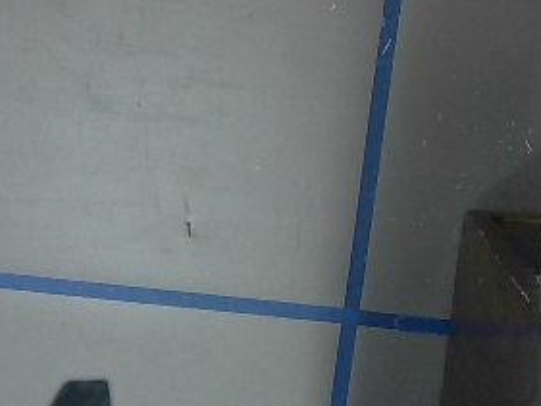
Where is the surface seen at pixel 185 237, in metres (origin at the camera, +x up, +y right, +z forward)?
(-0.020, -0.050, 0.535)

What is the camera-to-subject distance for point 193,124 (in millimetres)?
519

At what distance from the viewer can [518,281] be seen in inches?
15.80

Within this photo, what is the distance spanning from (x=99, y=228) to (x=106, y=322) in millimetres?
59

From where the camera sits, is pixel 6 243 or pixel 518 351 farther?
pixel 6 243

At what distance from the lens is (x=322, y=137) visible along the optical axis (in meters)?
0.518

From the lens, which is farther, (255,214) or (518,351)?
(255,214)

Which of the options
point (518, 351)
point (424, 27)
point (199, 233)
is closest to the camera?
point (518, 351)

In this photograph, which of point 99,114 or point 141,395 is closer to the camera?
point 99,114

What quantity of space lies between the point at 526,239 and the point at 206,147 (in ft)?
0.612

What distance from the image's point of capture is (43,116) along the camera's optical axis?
0.521 meters

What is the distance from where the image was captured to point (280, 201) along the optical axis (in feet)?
1.732

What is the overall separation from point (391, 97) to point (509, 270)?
0.449 feet

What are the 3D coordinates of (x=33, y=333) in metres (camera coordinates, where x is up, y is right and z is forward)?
(-0.078, -0.142, 0.553)

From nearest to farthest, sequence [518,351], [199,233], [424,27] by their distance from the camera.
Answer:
[518,351] → [424,27] → [199,233]

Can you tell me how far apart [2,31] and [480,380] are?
32.2cm

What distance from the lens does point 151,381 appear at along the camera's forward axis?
558 mm

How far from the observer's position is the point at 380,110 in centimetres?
51.3

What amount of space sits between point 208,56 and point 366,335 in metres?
0.191

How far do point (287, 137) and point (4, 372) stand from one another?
0.225 m

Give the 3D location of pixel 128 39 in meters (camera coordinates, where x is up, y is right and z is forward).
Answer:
(0.092, -0.080, 0.509)

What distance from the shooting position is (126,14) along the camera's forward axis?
1.659 ft

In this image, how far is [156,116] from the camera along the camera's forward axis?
1.702 ft
